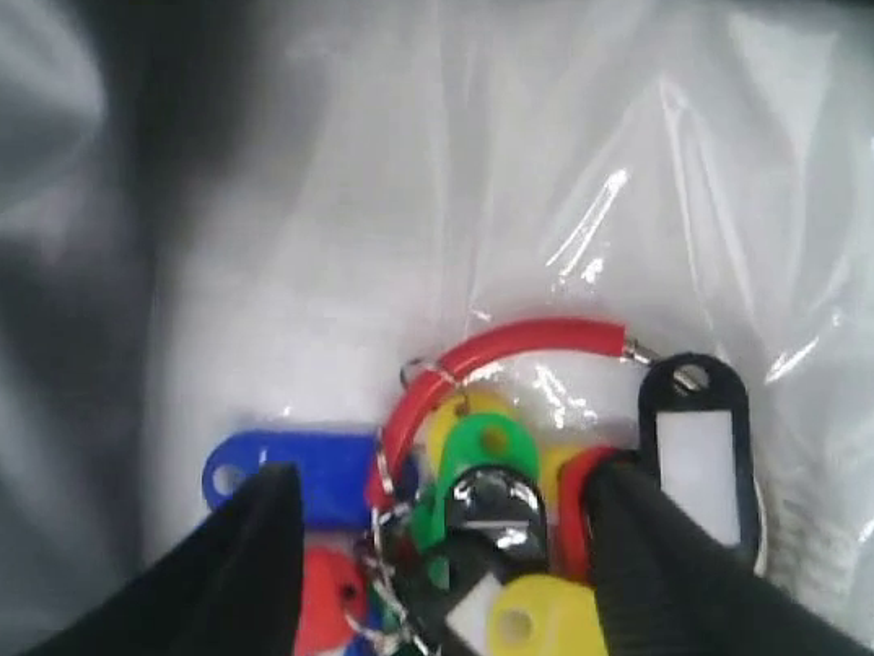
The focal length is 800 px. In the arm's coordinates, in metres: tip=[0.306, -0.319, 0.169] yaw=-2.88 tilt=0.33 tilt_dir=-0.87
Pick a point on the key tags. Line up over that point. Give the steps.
Key tags: at (490, 476)
Going straight down, the gripper lands at: (478, 446)
Offset right in the image ≈ 0.003 m
Offset up in the image ≈ -0.006 m
Image right, in the arm's axes = (cos(yaw), sin(yaw)) = (cos(-2.88), sin(-2.88)) = (-0.966, -0.259)
Image up, in the arm's axes = (-sin(yaw), cos(yaw)) = (0.259, -0.966)
Move = offset right · image right + offset up · image up = 0.003 · (-0.966, -0.259) + (-0.006) · (0.259, -0.966) = (-0.004, 0.005) m
New position = tip + move = (0.306, -0.319) + (-0.004, 0.005) = (0.302, -0.314) m
Distance to move = √((-0.004)² + 0.005²) = 0.006 m
Already lined up (within 0.02 m)? 0.006 < 0.02, so yes
